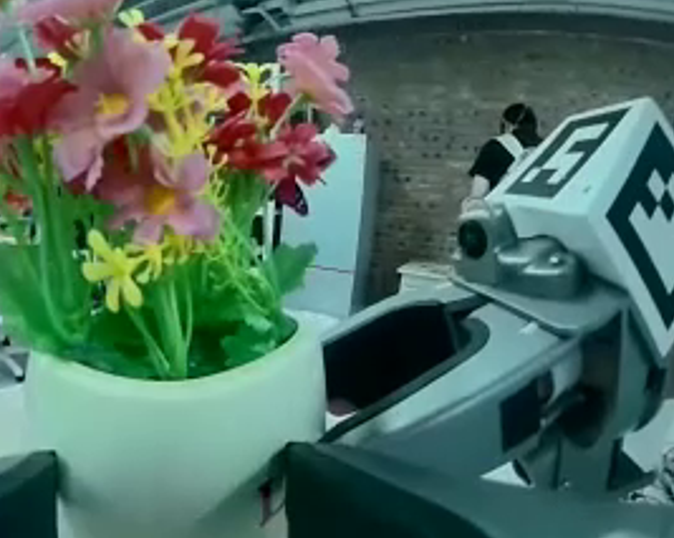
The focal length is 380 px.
Q: Camera-to-spot at pixel (309, 29) range?
[A] 2.8 metres [B] 1.5 metres [C] 0.8 metres [D] 0.4 metres
A: [A]
Q: What's the as-the-crow-flies distance from the spot at pixel (337, 390) to the spot at pixel (415, 150)?
[A] 1.4 metres [B] 2.9 metres
A: [B]
Q: What's the depth to the spot at pixel (405, 251)?
[A] 0.4 metres [B] 1.5 metres [C] 0.7 metres [D] 3.0 metres
A: [D]
Q: Can you tell if the spot at pixel (337, 390) is more than 0.3 metres away from the camera?
[A] No [B] Yes
A: [A]
Q: Give the depth of the spot at pixel (473, 107) relative to the camera.
[A] 5.2 metres [B] 2.7 metres [C] 9.7 metres
A: [B]
